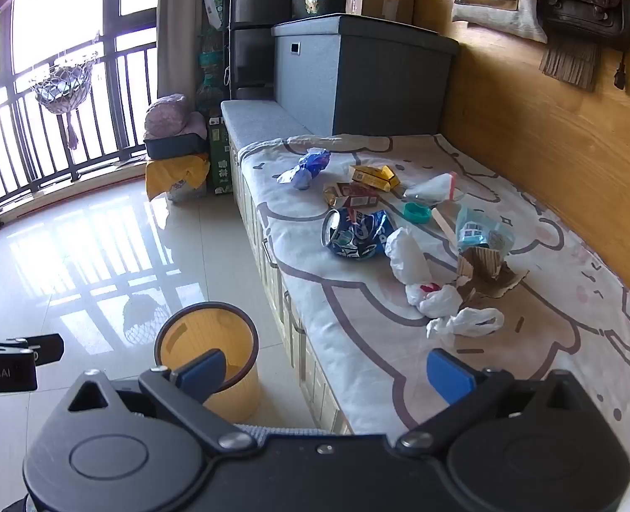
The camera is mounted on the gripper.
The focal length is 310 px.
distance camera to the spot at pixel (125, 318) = 0.992 m
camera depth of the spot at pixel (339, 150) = 0.750 m
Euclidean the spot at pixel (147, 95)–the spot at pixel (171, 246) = 1.157 m
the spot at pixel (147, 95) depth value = 1.639 m
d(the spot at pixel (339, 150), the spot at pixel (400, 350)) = 0.567 m
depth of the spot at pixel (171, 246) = 1.326 m
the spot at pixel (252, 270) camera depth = 1.205 m
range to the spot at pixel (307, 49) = 0.797 m
